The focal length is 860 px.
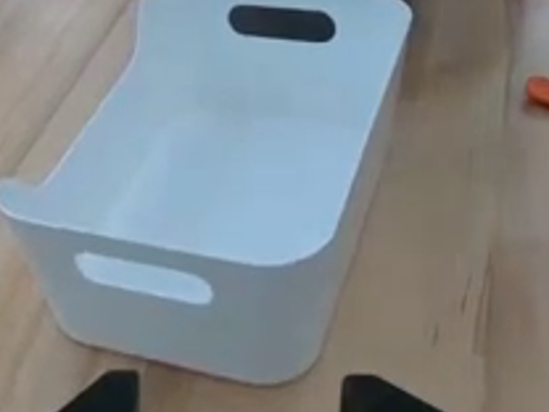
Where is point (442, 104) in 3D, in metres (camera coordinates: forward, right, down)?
(0.504, 0.093, -0.056)

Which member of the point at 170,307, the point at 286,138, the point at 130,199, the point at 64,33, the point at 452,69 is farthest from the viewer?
the point at 64,33

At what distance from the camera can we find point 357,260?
413 mm

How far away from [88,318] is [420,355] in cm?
14.3

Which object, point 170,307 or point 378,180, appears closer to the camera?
point 170,307

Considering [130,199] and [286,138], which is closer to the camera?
[130,199]

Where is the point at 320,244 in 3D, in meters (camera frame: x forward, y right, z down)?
(0.306, 0.015, 0.014)

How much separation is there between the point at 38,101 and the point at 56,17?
105 millimetres

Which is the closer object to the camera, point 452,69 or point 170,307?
point 170,307

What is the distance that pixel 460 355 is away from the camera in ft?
1.207

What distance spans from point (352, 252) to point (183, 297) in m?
0.096

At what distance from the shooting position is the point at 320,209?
43.6cm

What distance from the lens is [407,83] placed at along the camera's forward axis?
519 millimetres

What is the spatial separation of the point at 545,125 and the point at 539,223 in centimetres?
7.9

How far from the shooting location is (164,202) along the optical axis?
1.461 feet

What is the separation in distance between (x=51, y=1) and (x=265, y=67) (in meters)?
0.227

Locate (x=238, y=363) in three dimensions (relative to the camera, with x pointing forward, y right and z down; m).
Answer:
(0.350, -0.015, 0.065)

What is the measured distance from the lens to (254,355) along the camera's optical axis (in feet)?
1.126

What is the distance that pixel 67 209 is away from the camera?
0.387 metres

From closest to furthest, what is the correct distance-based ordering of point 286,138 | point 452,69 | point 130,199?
point 130,199, point 286,138, point 452,69

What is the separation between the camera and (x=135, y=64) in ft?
1.478

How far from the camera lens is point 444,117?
49.3 cm

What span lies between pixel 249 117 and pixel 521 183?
0.150 m
